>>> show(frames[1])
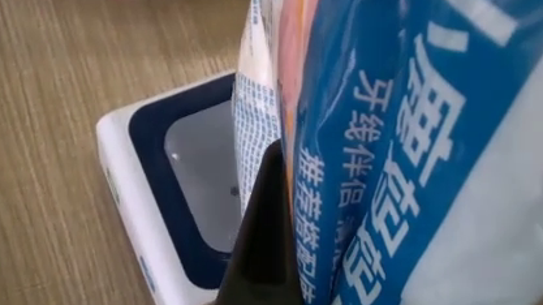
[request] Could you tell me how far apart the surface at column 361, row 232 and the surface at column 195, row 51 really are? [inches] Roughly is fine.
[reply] 9 inches
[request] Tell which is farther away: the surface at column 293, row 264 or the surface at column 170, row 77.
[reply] The surface at column 170, row 77
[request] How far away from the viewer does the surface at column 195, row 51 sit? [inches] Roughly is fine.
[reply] 10 inches
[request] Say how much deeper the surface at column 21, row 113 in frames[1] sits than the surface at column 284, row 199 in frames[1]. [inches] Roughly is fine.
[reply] 5 inches
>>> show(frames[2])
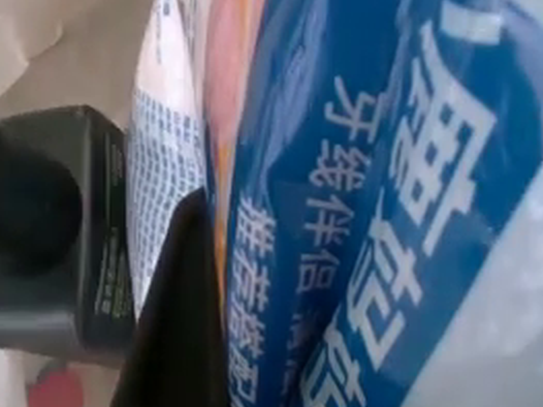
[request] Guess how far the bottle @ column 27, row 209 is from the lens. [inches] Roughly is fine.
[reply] 6 inches
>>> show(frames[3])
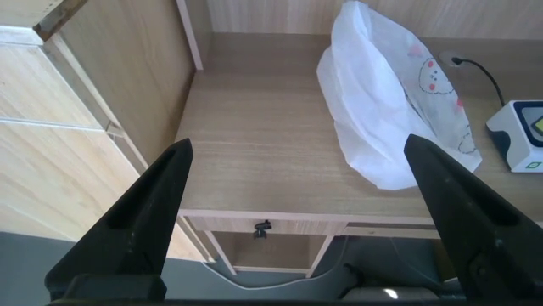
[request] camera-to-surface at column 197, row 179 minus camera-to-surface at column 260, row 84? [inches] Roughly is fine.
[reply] -5 inches
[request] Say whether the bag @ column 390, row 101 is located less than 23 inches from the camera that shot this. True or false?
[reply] True
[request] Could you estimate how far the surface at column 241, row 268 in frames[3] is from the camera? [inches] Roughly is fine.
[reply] 39 inches
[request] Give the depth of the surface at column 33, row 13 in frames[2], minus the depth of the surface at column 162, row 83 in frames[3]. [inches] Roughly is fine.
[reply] -9 inches
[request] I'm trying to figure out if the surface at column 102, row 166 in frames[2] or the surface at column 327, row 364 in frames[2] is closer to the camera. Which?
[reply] The surface at column 327, row 364 in frames[2]
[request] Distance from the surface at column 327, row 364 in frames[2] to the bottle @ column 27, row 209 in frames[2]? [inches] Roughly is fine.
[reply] 4 inches
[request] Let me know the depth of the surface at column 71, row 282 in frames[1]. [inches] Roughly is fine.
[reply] 8 inches
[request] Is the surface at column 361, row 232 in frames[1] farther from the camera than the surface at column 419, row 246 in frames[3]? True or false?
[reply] False
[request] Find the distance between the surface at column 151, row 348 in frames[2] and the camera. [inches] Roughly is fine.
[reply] 3 inches
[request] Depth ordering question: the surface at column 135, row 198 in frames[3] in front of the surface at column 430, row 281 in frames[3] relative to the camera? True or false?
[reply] True
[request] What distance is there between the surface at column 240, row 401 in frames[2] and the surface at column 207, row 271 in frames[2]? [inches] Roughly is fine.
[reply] 1 inch
